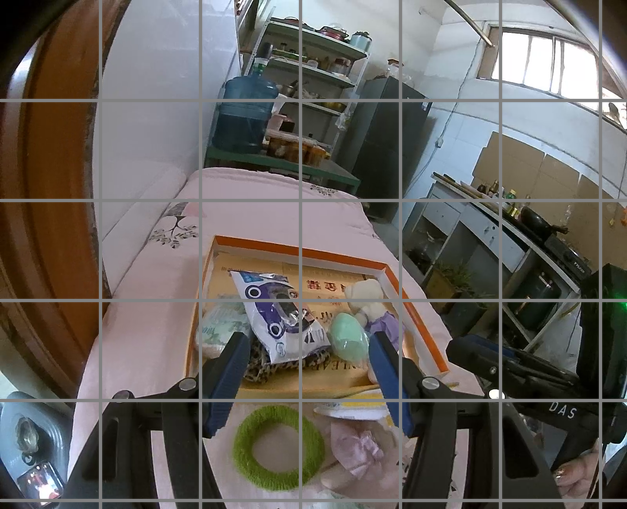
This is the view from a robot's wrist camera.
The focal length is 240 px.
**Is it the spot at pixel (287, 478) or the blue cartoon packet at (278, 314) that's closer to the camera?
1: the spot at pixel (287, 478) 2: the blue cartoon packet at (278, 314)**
1: the spot at pixel (287, 478)

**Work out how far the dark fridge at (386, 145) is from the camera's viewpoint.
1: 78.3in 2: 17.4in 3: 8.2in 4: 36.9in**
1: 78.3in

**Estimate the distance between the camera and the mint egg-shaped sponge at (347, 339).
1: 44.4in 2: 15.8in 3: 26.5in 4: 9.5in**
4: 9.5in

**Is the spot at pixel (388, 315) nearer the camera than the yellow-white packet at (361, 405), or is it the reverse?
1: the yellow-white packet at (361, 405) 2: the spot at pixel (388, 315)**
1: the yellow-white packet at (361, 405)

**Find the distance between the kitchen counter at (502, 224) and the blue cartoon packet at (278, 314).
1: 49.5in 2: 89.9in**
1: 49.5in

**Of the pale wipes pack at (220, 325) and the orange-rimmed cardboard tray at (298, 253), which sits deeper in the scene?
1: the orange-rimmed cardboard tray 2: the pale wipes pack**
1: the orange-rimmed cardboard tray

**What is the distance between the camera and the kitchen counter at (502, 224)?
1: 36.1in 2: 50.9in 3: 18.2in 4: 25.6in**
1: 36.1in

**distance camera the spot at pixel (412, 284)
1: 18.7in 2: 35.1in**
1: 18.7in

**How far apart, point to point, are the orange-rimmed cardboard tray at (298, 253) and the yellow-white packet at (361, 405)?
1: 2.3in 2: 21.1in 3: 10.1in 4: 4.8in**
3: 10.1in

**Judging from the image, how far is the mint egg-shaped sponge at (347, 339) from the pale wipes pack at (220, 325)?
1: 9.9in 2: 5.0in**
2: 5.0in

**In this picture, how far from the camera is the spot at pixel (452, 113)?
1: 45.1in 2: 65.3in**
2: 65.3in

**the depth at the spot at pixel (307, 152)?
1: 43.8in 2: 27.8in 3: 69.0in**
1: 43.8in

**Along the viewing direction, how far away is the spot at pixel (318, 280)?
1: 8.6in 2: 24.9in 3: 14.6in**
3: 14.6in

